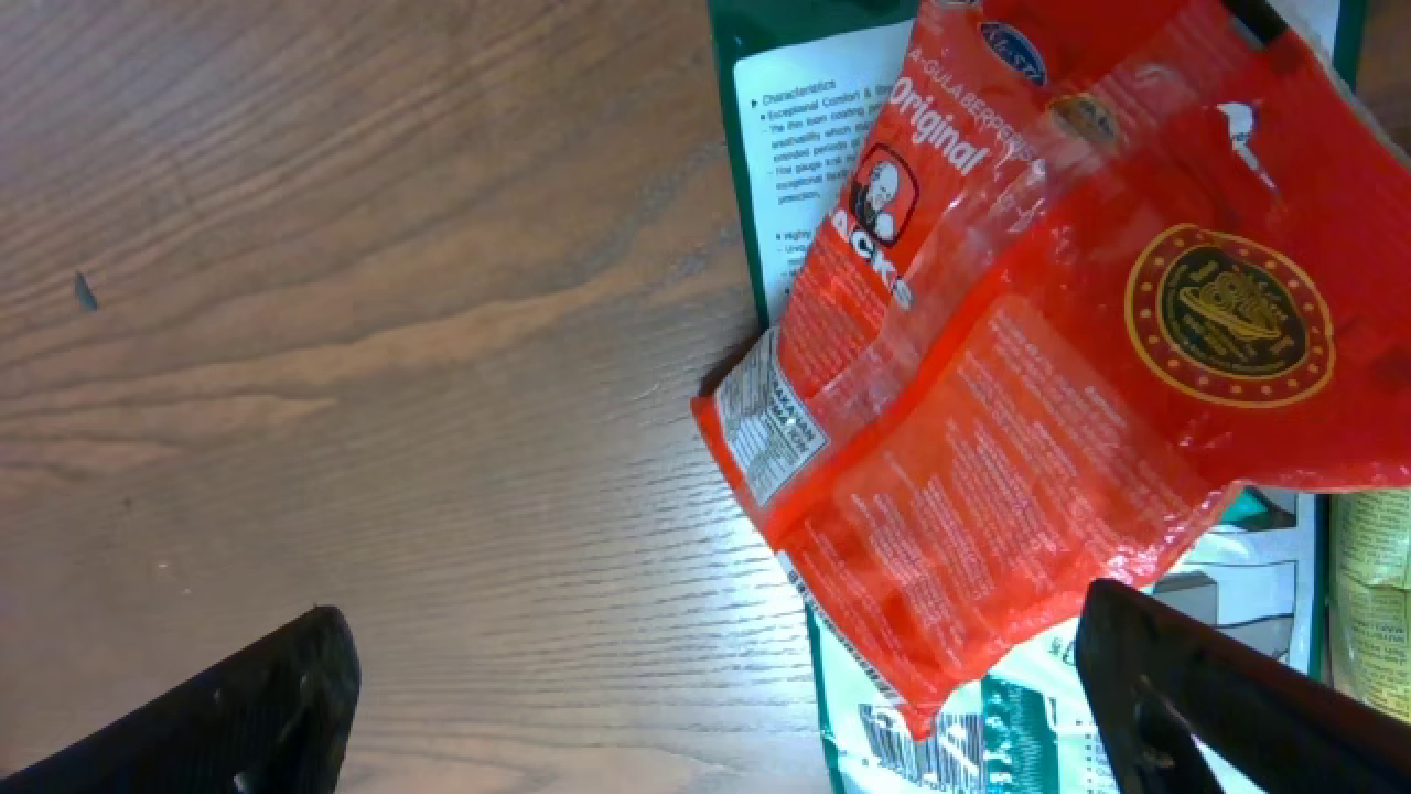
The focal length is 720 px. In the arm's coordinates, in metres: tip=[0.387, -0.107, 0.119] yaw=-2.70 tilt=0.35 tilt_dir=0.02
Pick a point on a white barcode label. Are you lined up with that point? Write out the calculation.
White barcode label: at (772, 431)
Spot straight below the gripper: (799, 466)
Offset right in the image ≈ -0.008 m
Offset up in the image ≈ 0.005 m
Image right, in the arm's axes = (cos(yaw), sin(yaw)) = (cos(-2.70), sin(-2.70)) = (-0.904, -0.427)
Image up, in the arm's axes = (-sin(yaw), cos(yaw)) = (0.427, -0.904)
Move = offset right · image right + offset up · image up = -0.008 · (-0.904, -0.427) + 0.005 · (0.427, -0.904) = (0.009, -0.001) m
New position = tip + move = (0.387, -0.107) + (0.009, -0.001) = (0.396, -0.108) m
Length of the move = √(0.009² + (-0.001)²) = 0.009 m
Lined up (within 0.02 m)? 0.009 < 0.02, so yes
